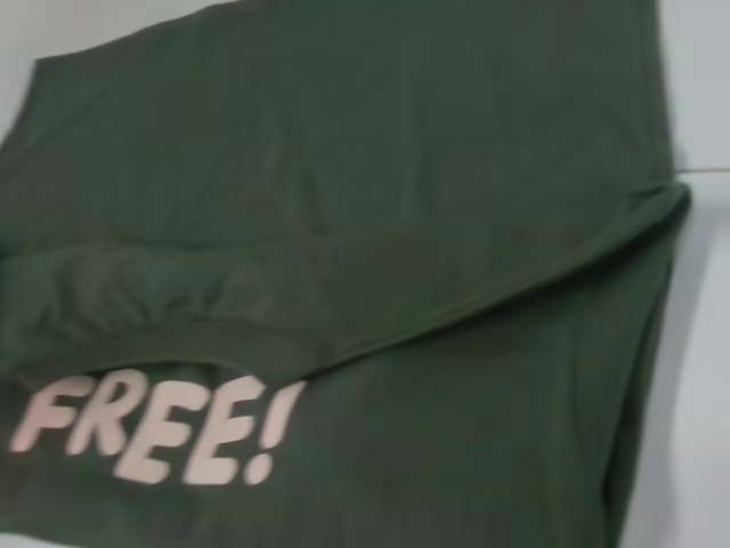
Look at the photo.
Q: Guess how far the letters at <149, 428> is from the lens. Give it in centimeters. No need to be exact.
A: Looks like 35 cm.
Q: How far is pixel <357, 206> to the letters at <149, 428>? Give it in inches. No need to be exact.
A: The distance is about 6 in.
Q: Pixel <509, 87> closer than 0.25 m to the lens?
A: no
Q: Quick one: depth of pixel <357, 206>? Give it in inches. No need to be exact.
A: Close to 15 in.
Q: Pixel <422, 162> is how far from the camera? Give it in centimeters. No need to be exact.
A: Maybe 39 cm.
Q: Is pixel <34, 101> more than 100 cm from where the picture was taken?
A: no
